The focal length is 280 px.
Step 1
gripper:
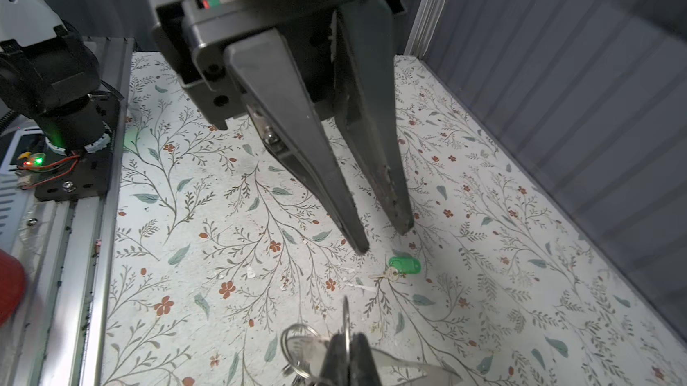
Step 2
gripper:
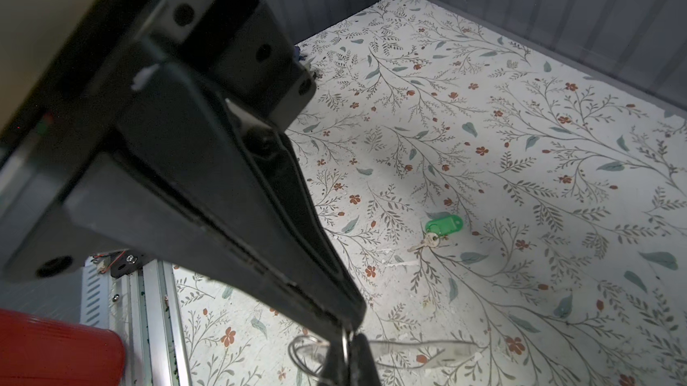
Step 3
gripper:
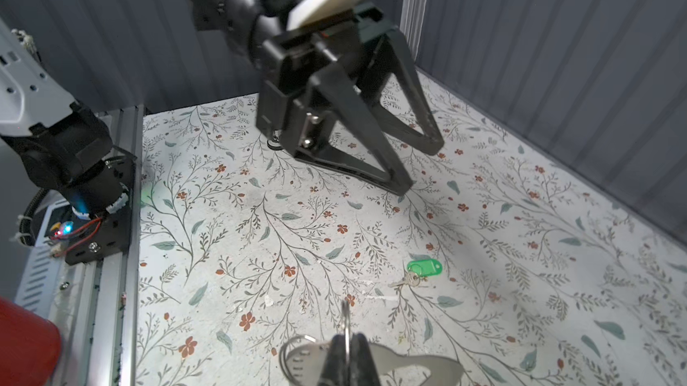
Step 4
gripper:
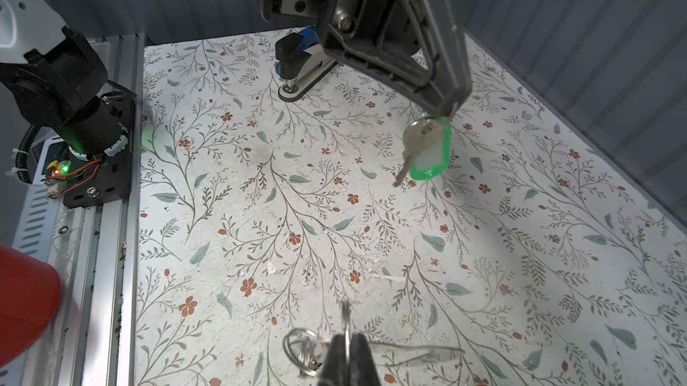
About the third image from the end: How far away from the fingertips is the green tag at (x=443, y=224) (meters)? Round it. 0.29 m
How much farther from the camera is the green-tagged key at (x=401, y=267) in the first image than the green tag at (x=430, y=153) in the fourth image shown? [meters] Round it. 0.26 m
